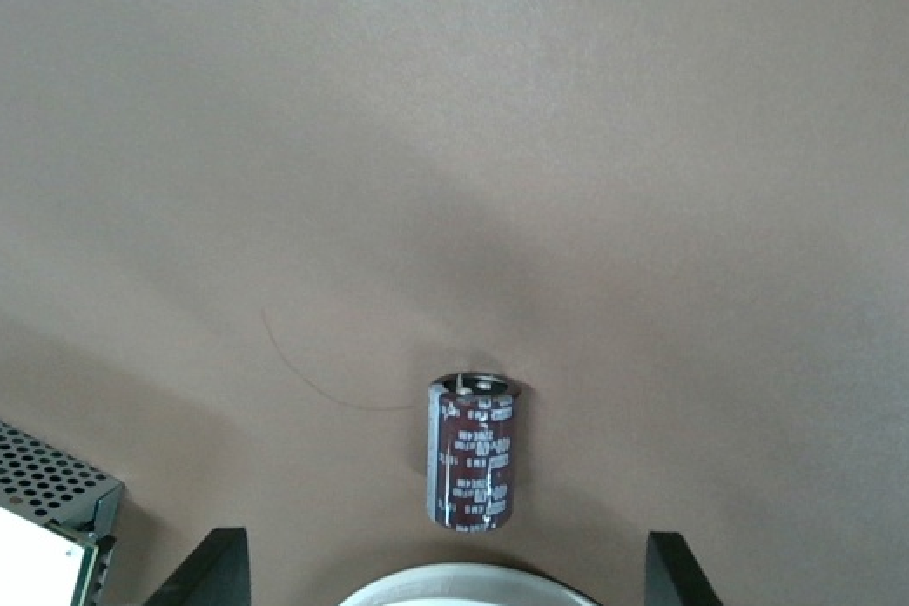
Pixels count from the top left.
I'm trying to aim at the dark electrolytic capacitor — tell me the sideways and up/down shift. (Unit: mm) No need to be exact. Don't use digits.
Right six millimetres, up twenty-nine millimetres.
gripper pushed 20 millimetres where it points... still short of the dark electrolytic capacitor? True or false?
True.
